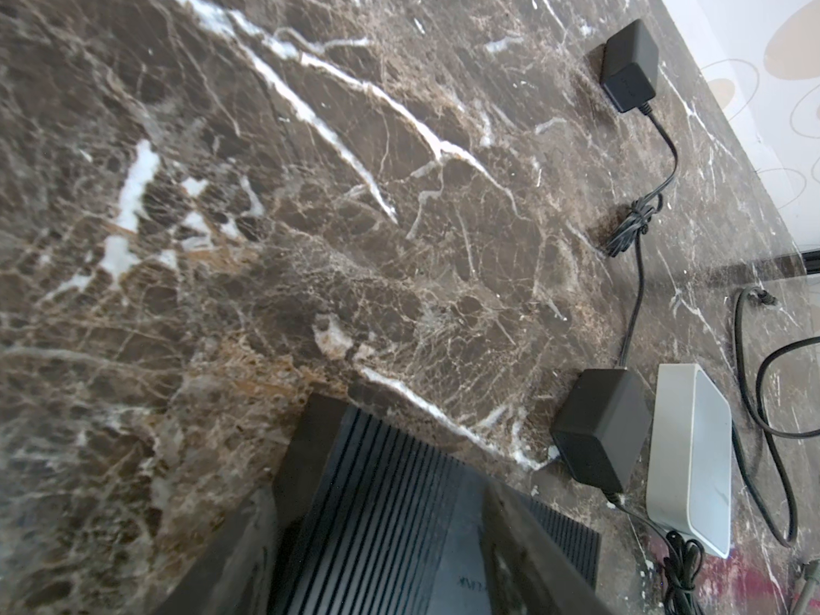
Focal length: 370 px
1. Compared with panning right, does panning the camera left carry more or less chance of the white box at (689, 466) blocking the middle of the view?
less
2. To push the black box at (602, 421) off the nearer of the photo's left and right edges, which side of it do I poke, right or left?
left
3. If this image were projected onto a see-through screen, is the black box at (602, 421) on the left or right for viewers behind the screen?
left
